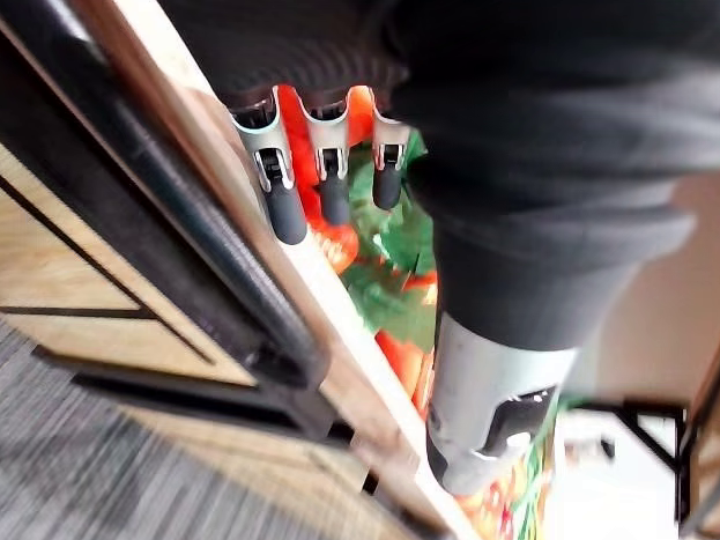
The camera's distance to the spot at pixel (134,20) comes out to twelve centimetres.
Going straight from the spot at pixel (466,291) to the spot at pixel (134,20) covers thirteen centimetres.
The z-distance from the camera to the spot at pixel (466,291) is seven centimetres.
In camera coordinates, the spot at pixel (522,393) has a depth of eight centimetres.
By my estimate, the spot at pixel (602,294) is seven centimetres from the camera.
